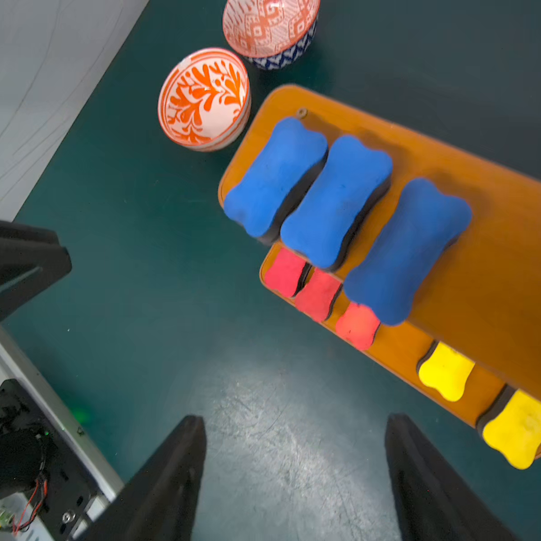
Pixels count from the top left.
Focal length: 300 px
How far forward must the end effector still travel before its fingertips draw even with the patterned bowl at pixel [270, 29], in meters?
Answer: Roughly 0.411 m.
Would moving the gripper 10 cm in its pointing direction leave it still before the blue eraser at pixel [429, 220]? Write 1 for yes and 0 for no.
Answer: 0
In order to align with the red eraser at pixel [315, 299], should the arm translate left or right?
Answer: Right, that's it.
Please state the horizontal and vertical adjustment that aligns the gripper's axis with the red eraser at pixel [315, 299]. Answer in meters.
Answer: To center the red eraser at pixel [315, 299] on the tool axis, the gripper moves 0.025 m to the right and 0.073 m down.
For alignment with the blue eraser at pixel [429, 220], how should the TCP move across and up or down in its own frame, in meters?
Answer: Aligning the claw with the blue eraser at pixel [429, 220] in the gripper's own frame takes 0.068 m to the right and 0.038 m up.
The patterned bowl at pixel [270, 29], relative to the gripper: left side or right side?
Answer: left
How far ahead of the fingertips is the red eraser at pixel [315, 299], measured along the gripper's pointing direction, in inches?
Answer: 7.5 in forward.
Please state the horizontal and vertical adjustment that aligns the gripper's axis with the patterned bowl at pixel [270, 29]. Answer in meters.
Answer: Move the gripper 0.025 m to the left and 0.167 m up.
